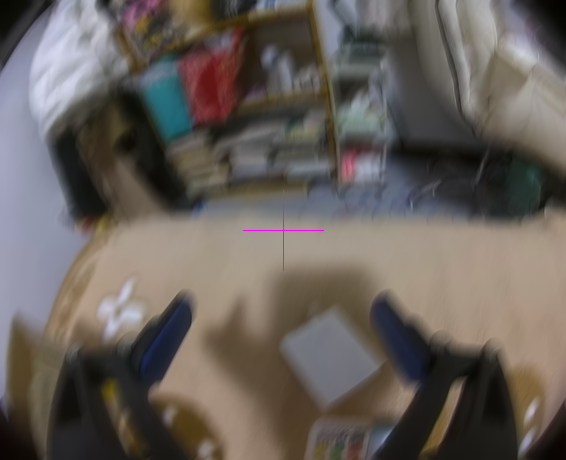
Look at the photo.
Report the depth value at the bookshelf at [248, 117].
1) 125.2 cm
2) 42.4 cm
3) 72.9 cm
3
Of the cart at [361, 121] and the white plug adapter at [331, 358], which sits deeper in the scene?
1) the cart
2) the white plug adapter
1
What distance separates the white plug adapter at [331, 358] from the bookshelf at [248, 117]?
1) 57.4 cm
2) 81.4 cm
2
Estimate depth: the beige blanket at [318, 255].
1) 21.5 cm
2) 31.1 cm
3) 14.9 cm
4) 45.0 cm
1
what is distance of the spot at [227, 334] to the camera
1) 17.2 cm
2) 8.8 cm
1
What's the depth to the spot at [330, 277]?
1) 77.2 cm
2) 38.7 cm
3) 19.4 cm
3
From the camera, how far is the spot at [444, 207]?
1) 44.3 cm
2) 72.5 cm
2
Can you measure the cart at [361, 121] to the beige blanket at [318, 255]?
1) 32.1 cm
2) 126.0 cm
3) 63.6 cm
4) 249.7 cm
3
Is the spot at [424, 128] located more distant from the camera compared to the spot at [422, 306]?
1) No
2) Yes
2
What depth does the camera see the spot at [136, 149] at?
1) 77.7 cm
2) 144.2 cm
1
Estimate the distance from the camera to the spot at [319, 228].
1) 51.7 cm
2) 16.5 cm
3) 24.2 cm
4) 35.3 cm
3
